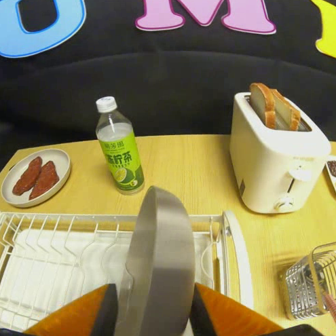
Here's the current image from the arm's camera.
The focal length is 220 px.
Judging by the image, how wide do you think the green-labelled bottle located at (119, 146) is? approx. 54 mm
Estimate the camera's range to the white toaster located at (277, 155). approx. 255 mm
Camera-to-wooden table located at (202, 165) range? approx. 470 mm
